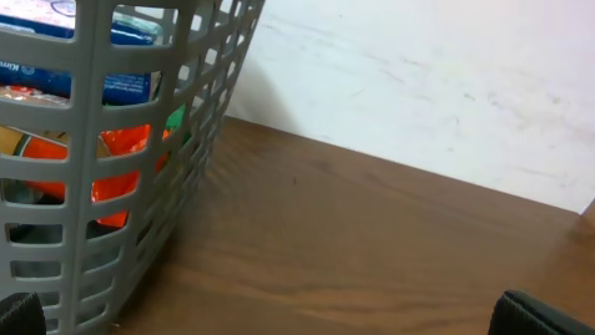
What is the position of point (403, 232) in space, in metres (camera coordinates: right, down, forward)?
(0.123, 0.076, 0.479)

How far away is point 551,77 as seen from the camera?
23.39 inches

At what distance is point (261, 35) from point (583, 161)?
0.53 meters

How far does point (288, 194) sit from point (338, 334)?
190 millimetres

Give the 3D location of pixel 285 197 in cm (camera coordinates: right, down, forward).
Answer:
(-1.5, 3.5, 46.5)

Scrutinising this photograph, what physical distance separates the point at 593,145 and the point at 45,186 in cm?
73.4

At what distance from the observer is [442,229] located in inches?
20.19

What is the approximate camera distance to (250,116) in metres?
0.62

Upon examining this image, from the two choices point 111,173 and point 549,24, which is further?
point 549,24

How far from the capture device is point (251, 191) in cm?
45.6

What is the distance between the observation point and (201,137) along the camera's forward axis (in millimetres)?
270

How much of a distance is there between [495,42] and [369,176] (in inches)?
9.71

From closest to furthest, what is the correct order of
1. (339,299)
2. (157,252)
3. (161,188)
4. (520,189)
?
1. (161,188)
2. (157,252)
3. (339,299)
4. (520,189)

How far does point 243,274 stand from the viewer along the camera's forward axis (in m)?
0.34

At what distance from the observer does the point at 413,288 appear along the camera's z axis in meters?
0.40

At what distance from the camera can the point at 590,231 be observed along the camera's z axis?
65.2 centimetres

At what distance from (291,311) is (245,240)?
0.282 ft

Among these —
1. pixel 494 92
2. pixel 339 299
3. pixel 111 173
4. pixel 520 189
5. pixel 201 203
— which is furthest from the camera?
pixel 520 189

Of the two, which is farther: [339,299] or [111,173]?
[339,299]

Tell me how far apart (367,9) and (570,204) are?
47.8 centimetres

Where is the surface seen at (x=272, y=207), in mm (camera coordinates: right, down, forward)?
(-28, 44, 442)

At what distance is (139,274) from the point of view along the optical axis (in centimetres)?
26.6

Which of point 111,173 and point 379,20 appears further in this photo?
point 379,20
